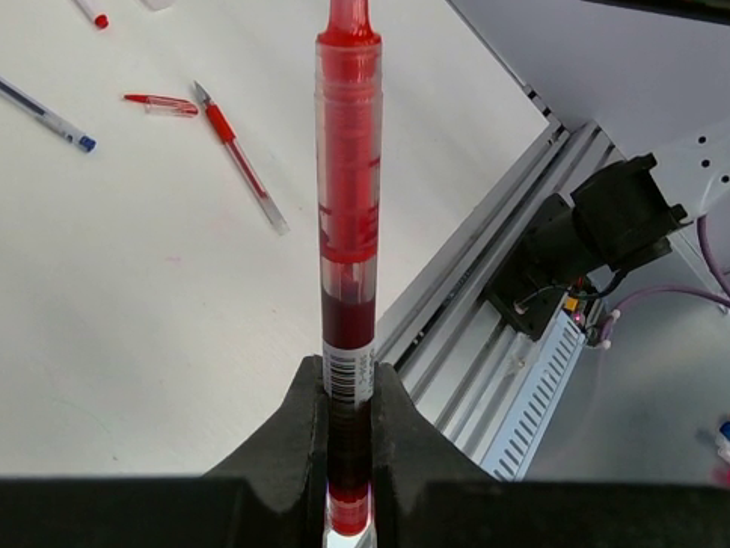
Point (501, 234): how much farther than point (171, 305)?
(A) 22.3 centimetres (B) 39.5 centimetres

(A) 22.3 centimetres

Point (109, 378) is how far from the camera?
(A) 338.8 centimetres (B) 71.8 centimetres (C) 156.0 centimetres (D) 33.1 centimetres

(D) 33.1 centimetres

How far is point (278, 215) away from point (6, 319)?
(A) 11.6 centimetres (B) 19.5 centimetres (C) 6.9 centimetres (D) 4.1 centimetres

(B) 19.5 centimetres

